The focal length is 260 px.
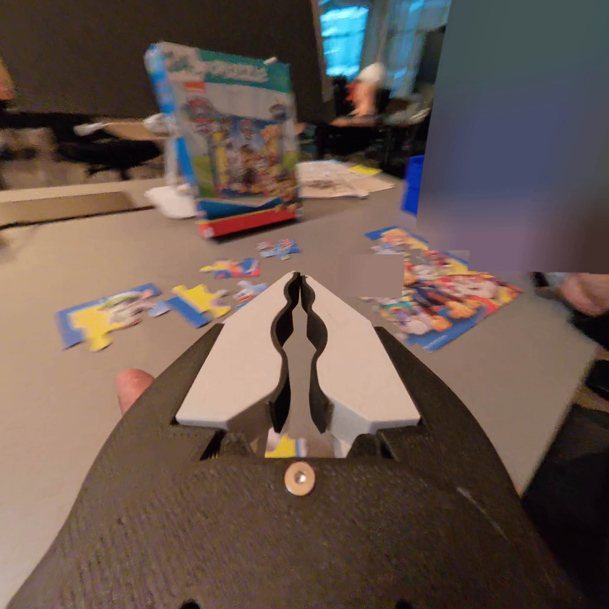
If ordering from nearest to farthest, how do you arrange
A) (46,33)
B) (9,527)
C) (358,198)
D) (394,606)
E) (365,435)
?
(394,606), (365,435), (9,527), (46,33), (358,198)

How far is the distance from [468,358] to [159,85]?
46.5cm

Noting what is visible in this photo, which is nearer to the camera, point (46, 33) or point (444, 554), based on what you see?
point (444, 554)

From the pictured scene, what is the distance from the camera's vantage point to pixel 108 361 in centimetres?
21.8

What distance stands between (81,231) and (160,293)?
20.7 centimetres

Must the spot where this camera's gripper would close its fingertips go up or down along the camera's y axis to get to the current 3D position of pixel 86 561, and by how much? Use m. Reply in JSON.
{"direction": "down", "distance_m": 0.055}

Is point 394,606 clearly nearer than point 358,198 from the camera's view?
Yes

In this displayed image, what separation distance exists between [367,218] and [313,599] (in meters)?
0.544

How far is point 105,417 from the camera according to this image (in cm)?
18.4

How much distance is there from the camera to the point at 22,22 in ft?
0.875

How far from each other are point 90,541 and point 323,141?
282.8cm

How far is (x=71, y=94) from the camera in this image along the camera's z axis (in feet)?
0.969

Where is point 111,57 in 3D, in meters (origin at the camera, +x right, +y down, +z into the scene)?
(-0.233, -0.299, 0.308)

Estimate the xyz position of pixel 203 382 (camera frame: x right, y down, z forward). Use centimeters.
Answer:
(-2.9, 2.3, 7.4)

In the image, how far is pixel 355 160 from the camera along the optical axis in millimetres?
3436

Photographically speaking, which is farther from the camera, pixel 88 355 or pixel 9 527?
pixel 88 355

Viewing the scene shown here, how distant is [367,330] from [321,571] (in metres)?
0.067

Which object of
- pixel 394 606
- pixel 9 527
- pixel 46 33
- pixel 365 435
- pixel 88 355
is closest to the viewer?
pixel 394 606

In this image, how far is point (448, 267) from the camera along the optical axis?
39.2cm

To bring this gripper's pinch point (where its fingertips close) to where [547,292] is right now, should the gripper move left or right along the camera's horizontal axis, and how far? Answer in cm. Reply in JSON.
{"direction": "right", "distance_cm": 34.6}

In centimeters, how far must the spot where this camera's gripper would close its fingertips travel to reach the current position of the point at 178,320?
17.1

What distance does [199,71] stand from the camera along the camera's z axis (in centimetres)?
30.6

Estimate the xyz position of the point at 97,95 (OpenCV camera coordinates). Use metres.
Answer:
(-0.249, -0.252, 0.307)

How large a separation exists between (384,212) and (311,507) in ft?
1.910

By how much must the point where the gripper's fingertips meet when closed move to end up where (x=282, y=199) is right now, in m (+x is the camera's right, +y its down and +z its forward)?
(-0.037, -0.163, 0.280)

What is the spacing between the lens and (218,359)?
0.082 metres

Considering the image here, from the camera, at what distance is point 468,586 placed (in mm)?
38
